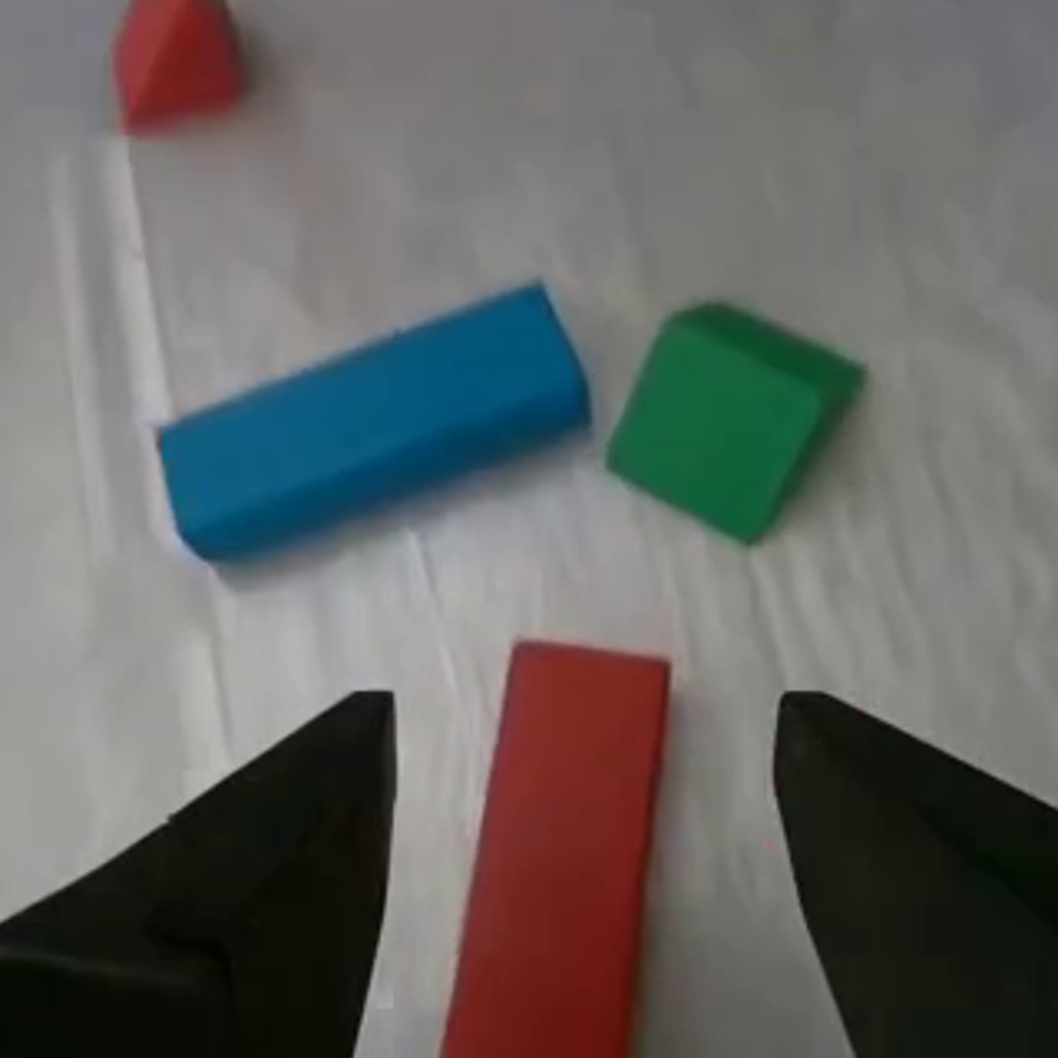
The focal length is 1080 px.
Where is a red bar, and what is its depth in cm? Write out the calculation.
Location: (563, 894)
Edge pixels: (471, 886), (641, 912)
Span in pixels = sqrt((641 - 471)^2 + (912 - 886)^2) = 172 px
Real span: about 2.4 cm
Distance from the camera = focal length * real span / span in pixels = 1080 * 2.4 / 172 = 15.1 cm
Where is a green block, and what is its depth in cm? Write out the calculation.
Location: (729, 418)
Edge pixels: (685, 510), (775, 329)
Span in pixels = sqrt((775 - 685)^2 + (510 - 329)^2) = 202 px
Real span: about 3.4 cm
Distance from the camera = focal length * real span / span in pixels = 1080 * 3.4 / 202 = 18.2 cm
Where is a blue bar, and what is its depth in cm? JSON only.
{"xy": [371, 421], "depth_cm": 18.5}
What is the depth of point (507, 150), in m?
0.224
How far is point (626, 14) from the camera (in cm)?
23.3
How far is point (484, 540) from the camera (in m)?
0.191
